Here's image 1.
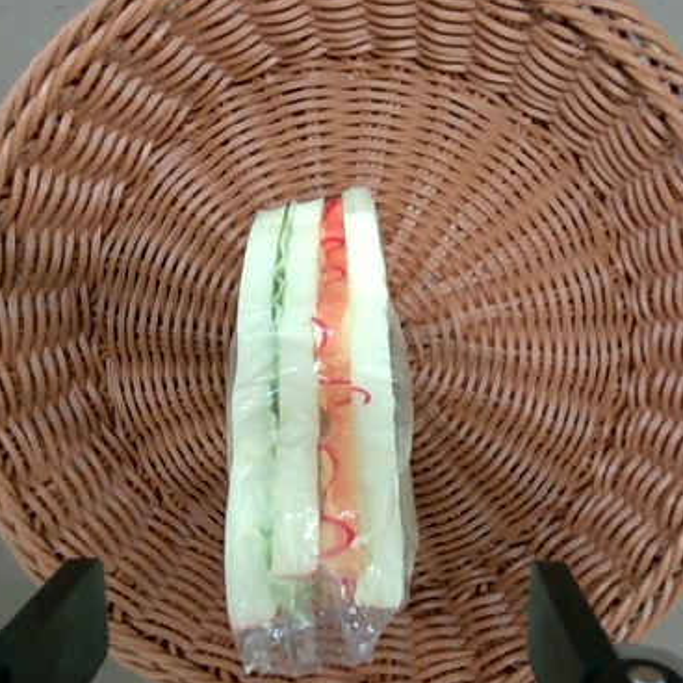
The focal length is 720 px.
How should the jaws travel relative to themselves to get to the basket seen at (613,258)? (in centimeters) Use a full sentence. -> The displacement from the fingertips to the basket seen at (613,258) in the end-effector frame is 10.6 cm to the right, 6.4 cm up and 13.2 cm forward.
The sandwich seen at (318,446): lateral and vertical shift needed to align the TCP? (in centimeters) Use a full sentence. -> To aim the arm at the sandwich seen at (318,446), jog it 0.4 cm to the left and 1.6 cm up.
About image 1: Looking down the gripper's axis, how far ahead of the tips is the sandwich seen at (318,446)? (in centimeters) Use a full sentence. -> Projected onto the approach axis, the distance from the fingertips to the sandwich seen at (318,446) comes to 4.4 cm.
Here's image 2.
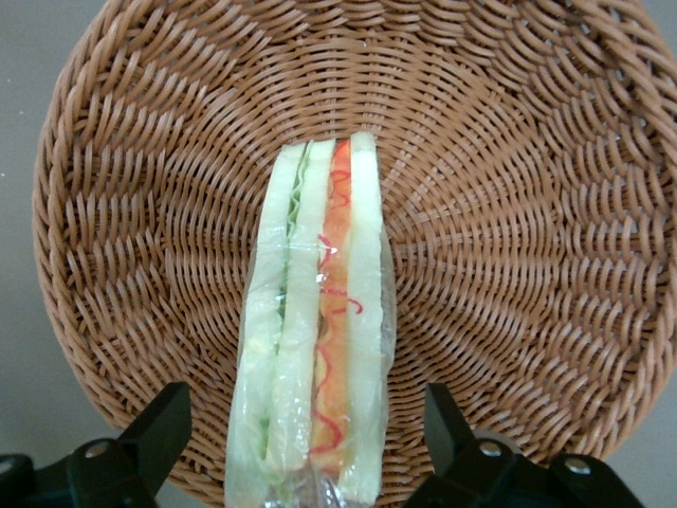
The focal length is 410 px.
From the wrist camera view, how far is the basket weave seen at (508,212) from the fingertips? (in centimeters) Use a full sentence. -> The straight-line distance between the gripper tips and the basket weave seen at (508,212) is 13.0 cm.
